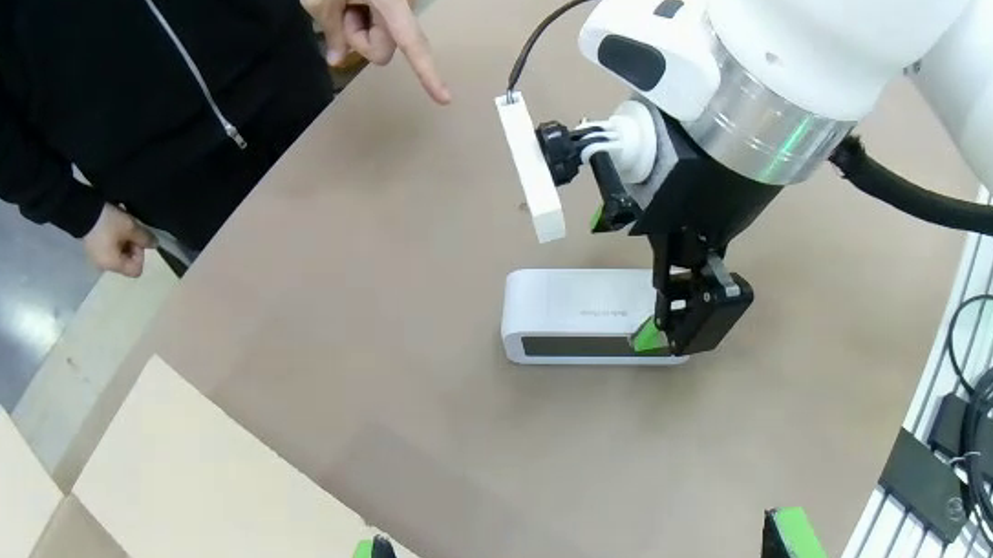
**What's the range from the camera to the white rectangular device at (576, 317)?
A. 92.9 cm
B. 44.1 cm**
B

